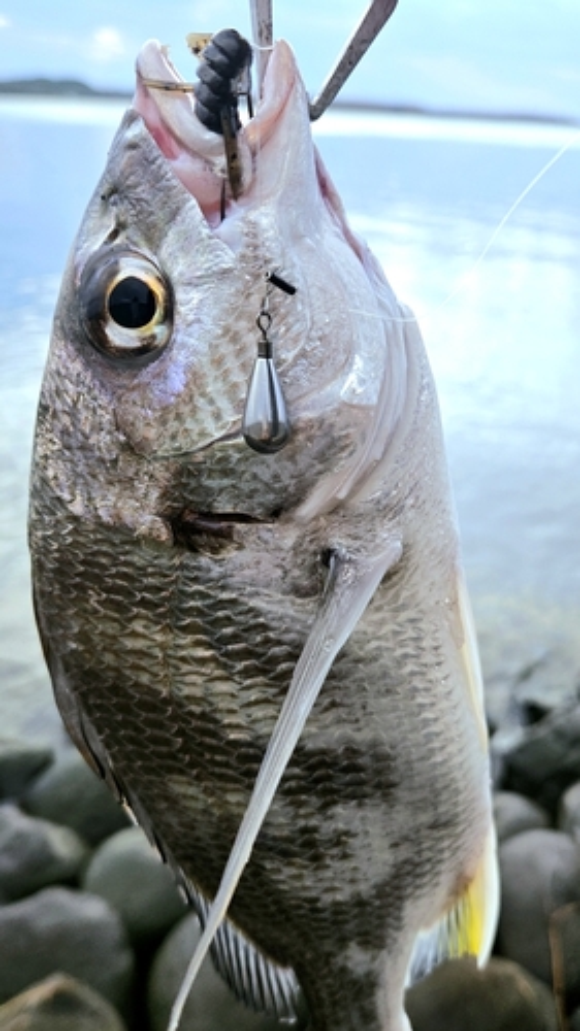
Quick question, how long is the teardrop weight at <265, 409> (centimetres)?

1.6 cm

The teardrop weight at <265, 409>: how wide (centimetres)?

0.7 cm

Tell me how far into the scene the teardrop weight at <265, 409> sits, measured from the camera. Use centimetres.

19.8 cm

